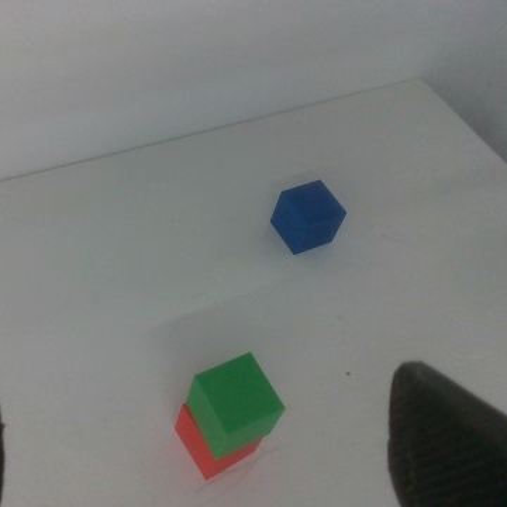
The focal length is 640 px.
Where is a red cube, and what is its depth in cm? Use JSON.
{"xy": [202, 444], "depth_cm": 50.4}
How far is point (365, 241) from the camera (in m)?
0.72
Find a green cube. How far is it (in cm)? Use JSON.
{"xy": [235, 395], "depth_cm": 46.2}
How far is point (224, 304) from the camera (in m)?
0.66
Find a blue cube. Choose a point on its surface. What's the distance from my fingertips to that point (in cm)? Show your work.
Where the fingertips would meet: at (201, 420), depth: about 11.9 cm
Blue cube: at (307, 217), depth: about 64.1 cm
Ahead = object depth - fingertip depth = 64.1 - 11.9 = 52.2 cm
Right of the fingertips: about 12.5 cm
Down from the fingertips: about -6.8 cm
Straight-line distance = sqrt(ahead^2 + right^2 + down^2) = sqrt(52.2^2 + 12.5^2 + (-6.8)^2) = 54.1 cm
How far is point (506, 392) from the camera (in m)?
0.60
